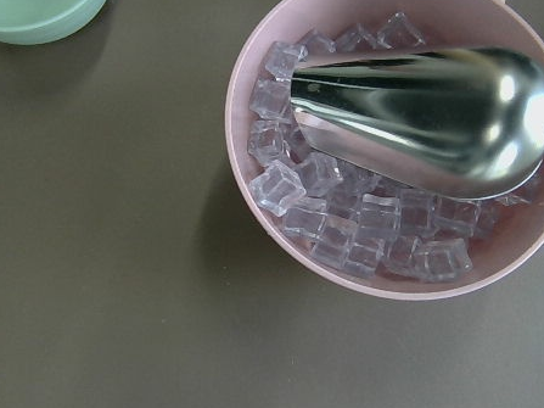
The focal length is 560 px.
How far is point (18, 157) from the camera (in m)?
0.398
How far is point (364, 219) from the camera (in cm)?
34.2
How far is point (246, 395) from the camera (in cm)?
36.5
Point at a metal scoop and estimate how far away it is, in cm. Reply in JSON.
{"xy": [453, 122], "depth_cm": 30.1}
